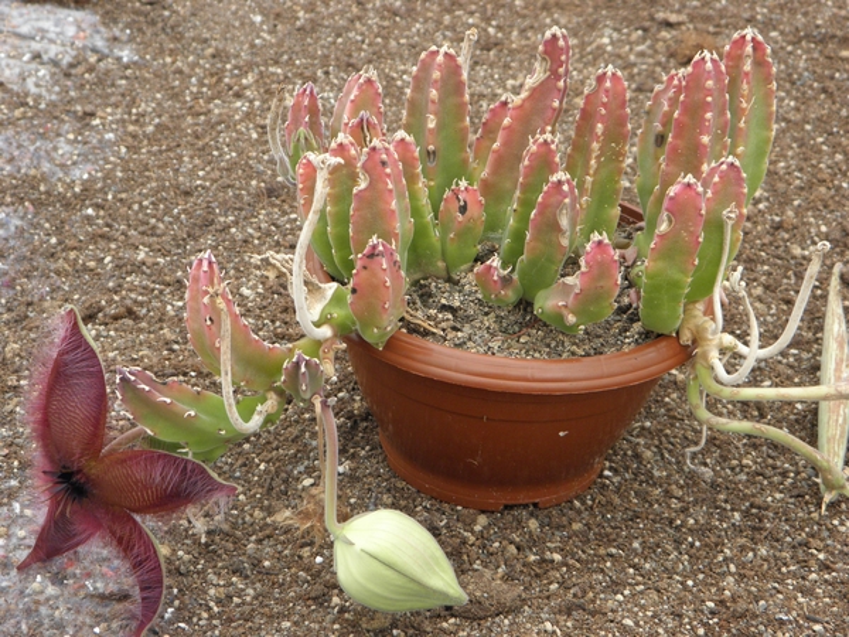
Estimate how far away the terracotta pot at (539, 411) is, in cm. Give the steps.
Opposite edges: (346, 347), (690, 356)
True size ~ 17.3 cm
Size in the image = sqrt((690 - 346)**2 + (356 - 347)**2) = 344 px
Focal length ~ 2060 px
Depth = focal length * true size / size in the image = 2060 * 17.3 / 344 = 103.6 cm
